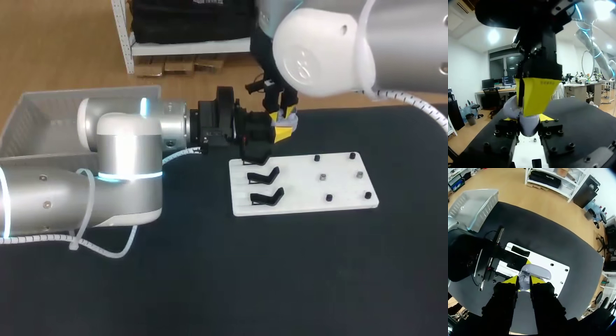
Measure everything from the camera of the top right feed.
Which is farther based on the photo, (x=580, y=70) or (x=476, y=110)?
(x=580, y=70)

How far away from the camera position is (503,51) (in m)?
2.809

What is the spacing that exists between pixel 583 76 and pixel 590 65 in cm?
105.5

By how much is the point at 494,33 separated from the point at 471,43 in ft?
3.093

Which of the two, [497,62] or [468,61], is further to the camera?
[497,62]

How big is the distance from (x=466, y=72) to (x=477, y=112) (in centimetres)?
133.8

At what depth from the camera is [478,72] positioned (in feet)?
7.600

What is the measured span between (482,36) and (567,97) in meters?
2.609

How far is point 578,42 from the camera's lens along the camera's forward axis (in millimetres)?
2334

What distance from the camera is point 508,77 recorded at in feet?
7.363

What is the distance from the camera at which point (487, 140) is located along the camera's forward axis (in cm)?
18.3

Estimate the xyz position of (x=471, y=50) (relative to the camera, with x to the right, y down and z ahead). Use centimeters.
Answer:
(-219.5, -123.8, 179.9)

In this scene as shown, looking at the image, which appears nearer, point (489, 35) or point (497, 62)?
point (489, 35)

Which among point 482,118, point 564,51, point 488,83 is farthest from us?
point 564,51

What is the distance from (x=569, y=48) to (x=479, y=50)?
3726 mm

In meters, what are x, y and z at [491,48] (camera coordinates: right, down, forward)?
(-1.704, -1.508, 2.516)

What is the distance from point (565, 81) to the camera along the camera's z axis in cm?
175.8

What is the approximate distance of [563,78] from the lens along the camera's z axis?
1697mm

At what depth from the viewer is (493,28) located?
4.492 ft

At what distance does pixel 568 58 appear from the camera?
2522mm

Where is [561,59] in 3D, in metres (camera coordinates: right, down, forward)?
(1.116, -0.925, 2.545)

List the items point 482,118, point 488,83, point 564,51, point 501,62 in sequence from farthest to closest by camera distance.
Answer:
point 501,62, point 564,51, point 488,83, point 482,118

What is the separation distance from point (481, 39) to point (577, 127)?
281.7 centimetres
